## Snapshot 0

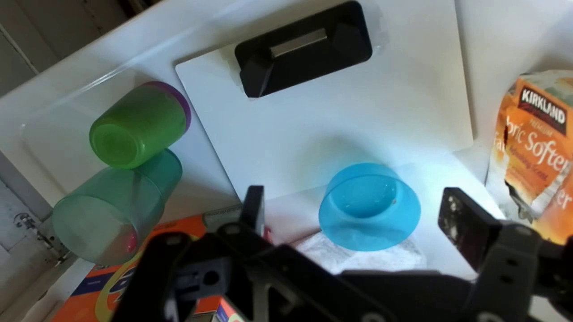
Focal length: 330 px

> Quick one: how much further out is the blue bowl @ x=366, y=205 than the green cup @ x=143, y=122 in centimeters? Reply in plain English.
Along the optical axis, the blue bowl @ x=366, y=205 is offset behind the green cup @ x=143, y=122 by 11.3 cm.
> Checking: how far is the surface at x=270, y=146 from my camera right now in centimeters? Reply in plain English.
Seen from the camera, the surface at x=270, y=146 lies at a depth of 41.1 cm.
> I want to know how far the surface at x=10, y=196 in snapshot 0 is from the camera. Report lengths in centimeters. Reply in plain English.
The surface at x=10, y=196 in snapshot 0 lies at roughly 65.2 cm from the camera.
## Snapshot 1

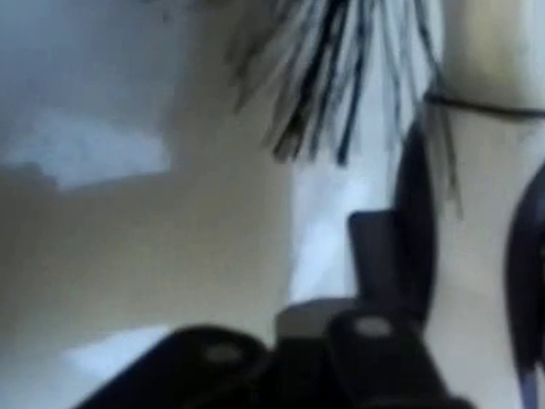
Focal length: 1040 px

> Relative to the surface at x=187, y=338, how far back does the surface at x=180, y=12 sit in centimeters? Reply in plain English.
From the camera, the surface at x=180, y=12 is more distant than the surface at x=187, y=338 by 2.8 cm.
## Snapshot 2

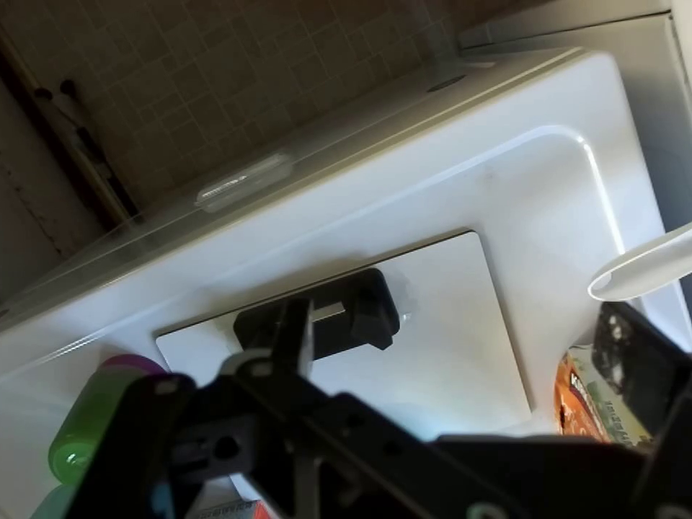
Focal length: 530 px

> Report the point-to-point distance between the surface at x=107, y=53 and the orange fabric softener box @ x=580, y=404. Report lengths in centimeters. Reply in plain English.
The vector from the surface at x=107, y=53 to the orange fabric softener box @ x=580, y=404 has a length of 126.0 cm.
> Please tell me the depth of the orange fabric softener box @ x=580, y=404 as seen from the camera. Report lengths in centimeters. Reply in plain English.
From the look of it, the orange fabric softener box @ x=580, y=404 is 42.6 cm from the camera.
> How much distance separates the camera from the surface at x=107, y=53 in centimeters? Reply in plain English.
The picture puts the surface at x=107, y=53 at a depth of 124.5 cm.
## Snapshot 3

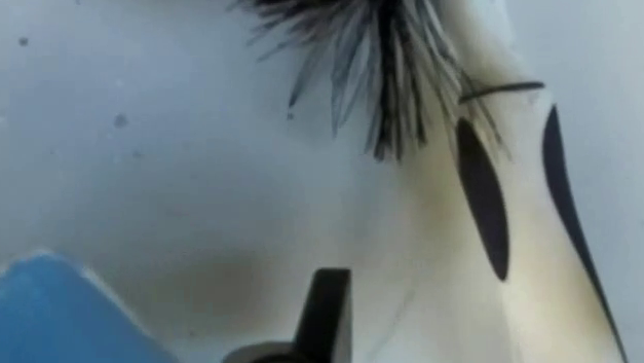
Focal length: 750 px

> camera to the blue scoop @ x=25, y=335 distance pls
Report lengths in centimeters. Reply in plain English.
The blue scoop @ x=25, y=335 is at a depth of 15.0 cm.
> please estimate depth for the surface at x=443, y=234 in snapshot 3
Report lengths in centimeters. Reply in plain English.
The surface at x=443, y=234 in snapshot 3 is at a depth of 18.4 cm.
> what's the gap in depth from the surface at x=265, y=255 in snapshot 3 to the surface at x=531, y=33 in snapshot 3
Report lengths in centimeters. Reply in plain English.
Along the viewing axis, the surface at x=531, y=33 in snapshot 3 lies beyond the surface at x=265, y=255 in snapshot 3 by 3.0 cm.
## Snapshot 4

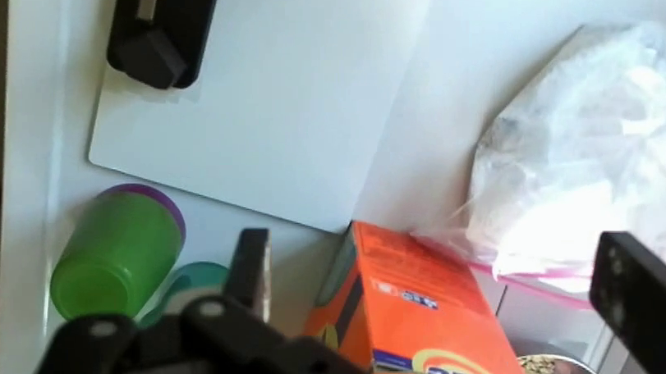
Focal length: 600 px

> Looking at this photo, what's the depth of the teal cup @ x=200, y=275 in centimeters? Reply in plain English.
The camera sees the teal cup @ x=200, y=275 at a depth of 45.5 cm.
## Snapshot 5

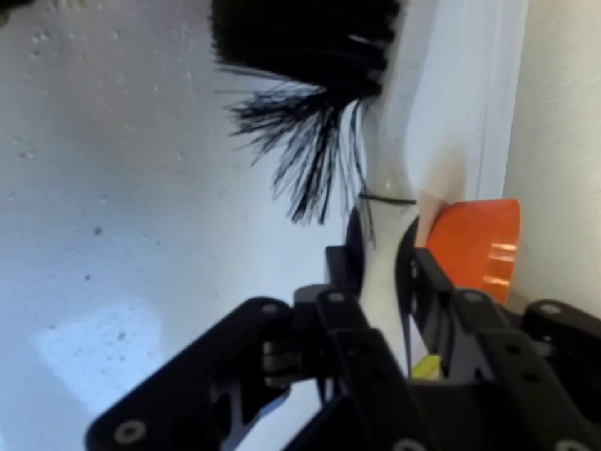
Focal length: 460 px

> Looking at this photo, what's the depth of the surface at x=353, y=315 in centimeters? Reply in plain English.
Looking through the camera, the surface at x=353, y=315 is about 11.7 cm away.
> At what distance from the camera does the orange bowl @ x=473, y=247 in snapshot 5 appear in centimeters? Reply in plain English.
The orange bowl @ x=473, y=247 in snapshot 5 is at a depth of 31.9 cm.
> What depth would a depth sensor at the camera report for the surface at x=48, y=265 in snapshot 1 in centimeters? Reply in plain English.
In camera coordinates, the surface at x=48, y=265 in snapshot 1 has a depth of 13.9 cm.
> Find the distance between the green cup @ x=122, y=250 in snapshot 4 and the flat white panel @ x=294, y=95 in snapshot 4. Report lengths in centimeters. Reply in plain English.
The flat white panel @ x=294, y=95 in snapshot 4 lies at a distance from the green cup @ x=122, y=250 in snapshot 4 of about 15.8 cm.
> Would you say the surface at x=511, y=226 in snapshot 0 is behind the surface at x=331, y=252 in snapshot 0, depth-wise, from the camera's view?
No
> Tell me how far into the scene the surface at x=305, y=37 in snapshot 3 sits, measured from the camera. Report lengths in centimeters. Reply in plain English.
Seen from the camera, the surface at x=305, y=37 in snapshot 3 lies at a depth of 18.3 cm.
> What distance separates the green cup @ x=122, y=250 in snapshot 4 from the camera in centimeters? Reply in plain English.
From the look of it, the green cup @ x=122, y=250 in snapshot 4 is 37.9 cm from the camera.
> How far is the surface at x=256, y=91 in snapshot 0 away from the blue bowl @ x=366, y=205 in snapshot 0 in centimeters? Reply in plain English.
The vector from the surface at x=256, y=91 in snapshot 0 to the blue bowl @ x=366, y=205 in snapshot 0 has a length of 21.7 cm.
